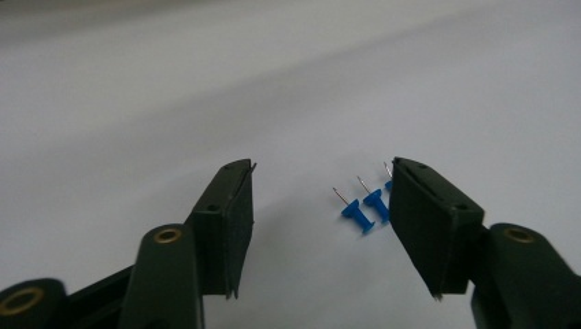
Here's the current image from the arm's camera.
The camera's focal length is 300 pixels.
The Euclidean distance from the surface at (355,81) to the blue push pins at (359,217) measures 82 millimeters.
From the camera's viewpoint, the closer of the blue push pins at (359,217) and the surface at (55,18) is the blue push pins at (359,217).
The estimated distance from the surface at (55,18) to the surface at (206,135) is 130 millimeters.
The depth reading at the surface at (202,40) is 178 millimeters.
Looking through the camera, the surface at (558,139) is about 158 millimeters away.
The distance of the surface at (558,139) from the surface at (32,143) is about 263 millimeters.
